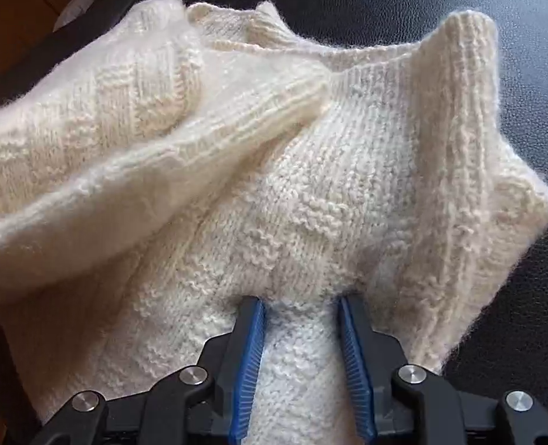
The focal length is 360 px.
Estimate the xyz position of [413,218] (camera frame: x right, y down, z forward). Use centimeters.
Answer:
(5.2, -0.1, 12.8)

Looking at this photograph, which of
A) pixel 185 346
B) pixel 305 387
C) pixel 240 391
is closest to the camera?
pixel 240 391

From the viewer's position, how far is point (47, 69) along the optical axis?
0.482 meters

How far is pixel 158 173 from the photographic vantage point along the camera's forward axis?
138mm

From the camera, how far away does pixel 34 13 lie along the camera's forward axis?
0.985 m

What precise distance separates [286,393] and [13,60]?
143.8 cm

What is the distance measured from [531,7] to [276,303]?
0.233 meters

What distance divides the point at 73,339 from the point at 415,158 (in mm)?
192

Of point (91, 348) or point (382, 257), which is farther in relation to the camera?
point (91, 348)

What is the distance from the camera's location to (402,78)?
16.1 centimetres

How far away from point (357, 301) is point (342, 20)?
0.624 ft

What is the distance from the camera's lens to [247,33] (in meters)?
0.240

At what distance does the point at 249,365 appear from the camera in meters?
0.098

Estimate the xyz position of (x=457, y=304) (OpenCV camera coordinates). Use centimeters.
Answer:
(6.3, 2.9, 11.2)

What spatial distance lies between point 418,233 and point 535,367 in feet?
0.236

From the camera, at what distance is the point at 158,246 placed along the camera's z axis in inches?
6.22

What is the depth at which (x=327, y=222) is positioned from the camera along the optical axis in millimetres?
144

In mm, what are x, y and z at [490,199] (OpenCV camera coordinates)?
(79, -8, 115)

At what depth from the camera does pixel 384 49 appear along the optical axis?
180 mm

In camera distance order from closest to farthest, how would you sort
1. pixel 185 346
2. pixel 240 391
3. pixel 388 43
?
pixel 240 391
pixel 185 346
pixel 388 43

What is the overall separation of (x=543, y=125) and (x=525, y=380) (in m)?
0.116

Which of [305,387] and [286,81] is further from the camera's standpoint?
[286,81]
